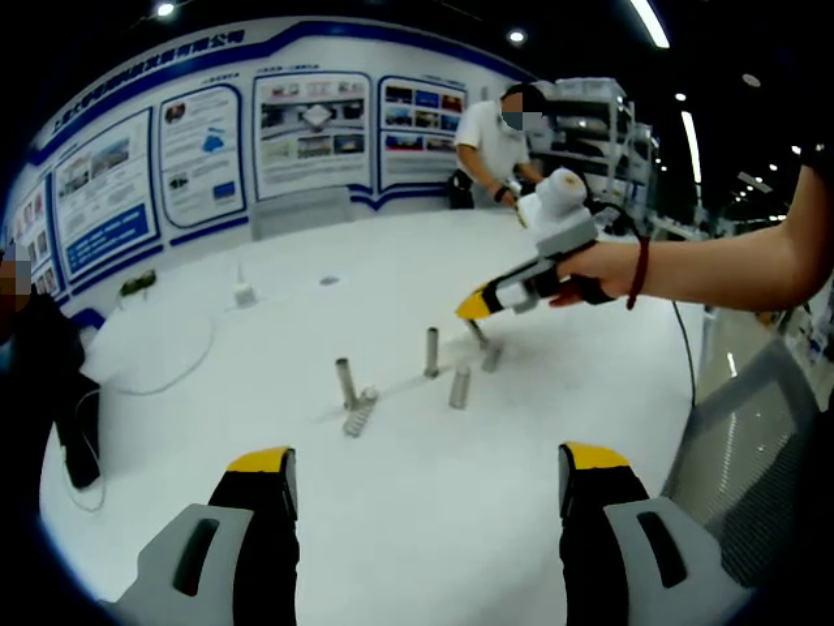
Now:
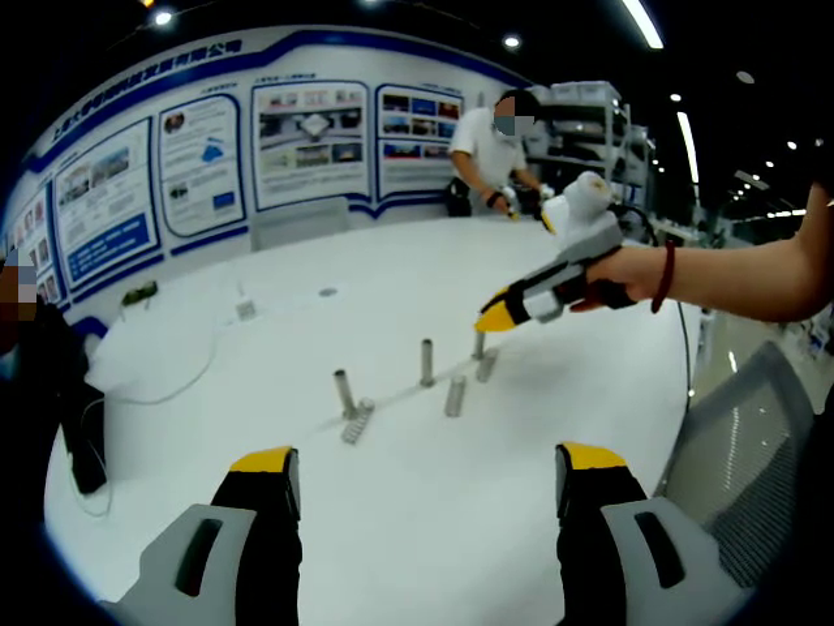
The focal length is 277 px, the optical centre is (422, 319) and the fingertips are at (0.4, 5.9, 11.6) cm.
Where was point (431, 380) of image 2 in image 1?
[436, 370]
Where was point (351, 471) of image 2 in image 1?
[354, 463]
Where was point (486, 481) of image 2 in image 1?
[492, 476]
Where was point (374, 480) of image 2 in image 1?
[378, 474]
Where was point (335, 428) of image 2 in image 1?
[337, 419]
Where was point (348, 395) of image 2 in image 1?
[350, 385]
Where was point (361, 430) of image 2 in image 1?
[363, 422]
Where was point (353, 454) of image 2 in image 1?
[356, 446]
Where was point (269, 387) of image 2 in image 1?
[268, 376]
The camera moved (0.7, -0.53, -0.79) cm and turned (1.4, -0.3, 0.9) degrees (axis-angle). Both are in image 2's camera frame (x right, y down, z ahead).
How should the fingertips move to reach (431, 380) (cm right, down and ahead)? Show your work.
Match in image 1: (436, 370)
Lens distortion: small
Corrected for the turn = (436, 370) rotated by (-1.4, 0.3, -0.9) degrees = (438, 377)
Shift in x = 438 − 431 = 7 px, too small to triangulate
Depth by eye ≈ 31.0 cm
Right of the camera = (x − centre x) × depth ÷ focal length = (431 − 422) × 31.0 ÷ 277 = 1.0 cm
Down from the camera = (y − centre y) × depth ÷ focal length = (380 − 319) × 31.0 ÷ 277 = 6.8 cm
Offset = (right, down, depth) − fingertips = (1.0, 6.8, 31.0) − (0.4, 5.9, 11.6) = (0.6, 0.9, 19.4) cm
Is that point where the fingertips would close? no
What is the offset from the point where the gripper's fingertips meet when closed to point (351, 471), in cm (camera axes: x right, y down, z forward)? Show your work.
Match in image 1: (354, 463)
Lens distortion: too large to triangulate
Depth by eye ≈ 21.1 cm
Right of the camera ≈ -6.3 cm
Down from the camera ≈ 13.3 cm
Offset = (right, down, depth) − fingertips = (-6.3, 13.3, 21.1) − (0.4, 5.9, 11.6) = (-6.7, 7.4, 9.5) cm
Is that point where the fingertips would close? no
